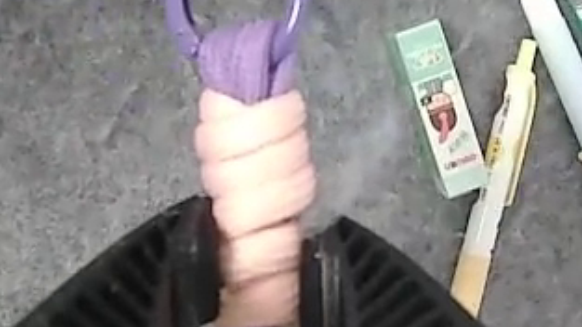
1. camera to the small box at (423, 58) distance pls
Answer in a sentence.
The small box at (423, 58) appears at a camera distance of 28.4 cm.
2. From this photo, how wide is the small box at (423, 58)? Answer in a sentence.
Measured across, the small box at (423, 58) comes to 1.6 cm.
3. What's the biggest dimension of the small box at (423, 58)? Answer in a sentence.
At its longest, the small box at (423, 58) measures roughly 5.9 cm.
